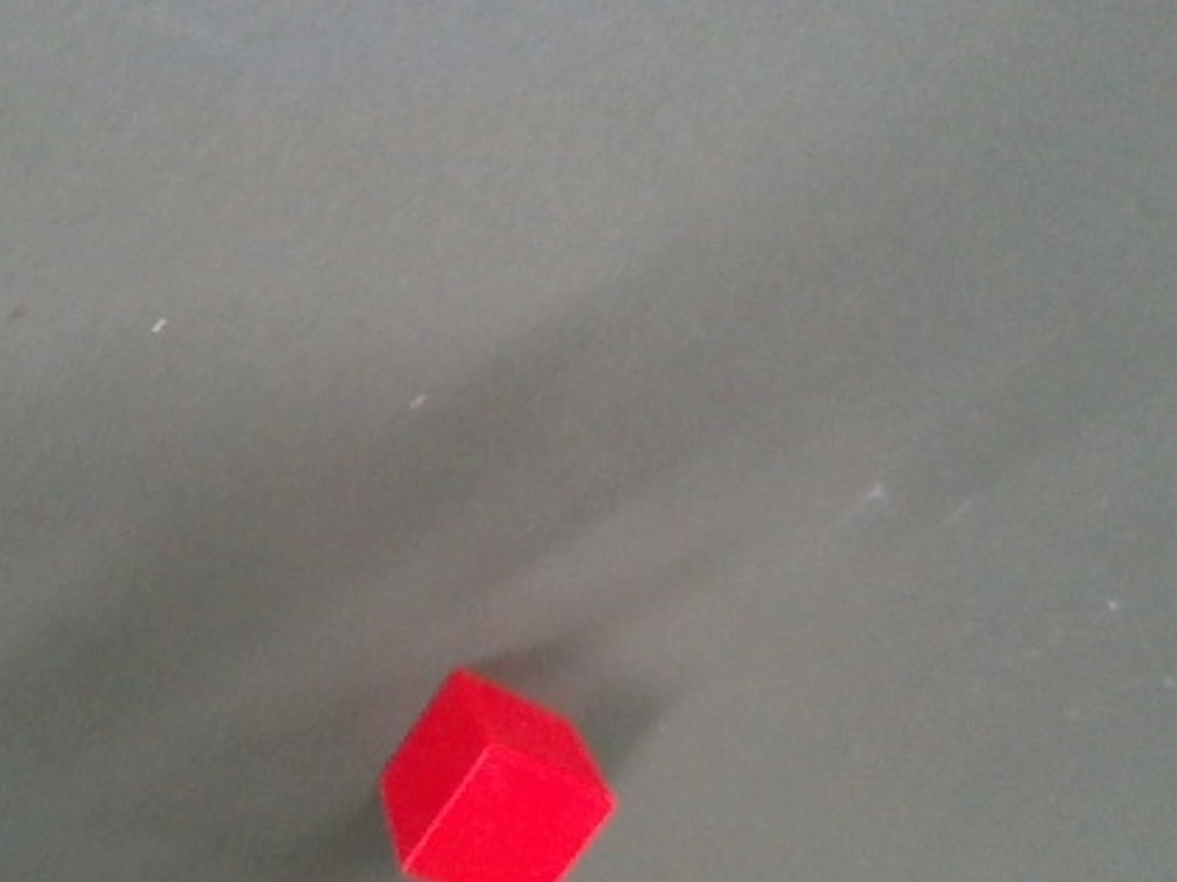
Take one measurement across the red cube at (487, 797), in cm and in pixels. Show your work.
Physical span ≈ 4.4 cm
Endpoints: (406, 741), (575, 858)
Span in pixels = √((575 − 406)² + (858 − 741)²) = 206 px
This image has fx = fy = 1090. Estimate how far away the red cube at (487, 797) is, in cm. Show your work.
Depth = focal length × physical span / span in pixels = 1090 × 4.4 / 206 = 23.3 cm
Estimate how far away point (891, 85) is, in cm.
21.7
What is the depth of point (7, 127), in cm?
18.5
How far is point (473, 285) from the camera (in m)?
0.21
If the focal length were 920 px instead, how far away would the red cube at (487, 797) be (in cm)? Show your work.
Depth = focal length × physical span / span in pixels = 920 × 4.4 / 206 = 19.7 cm
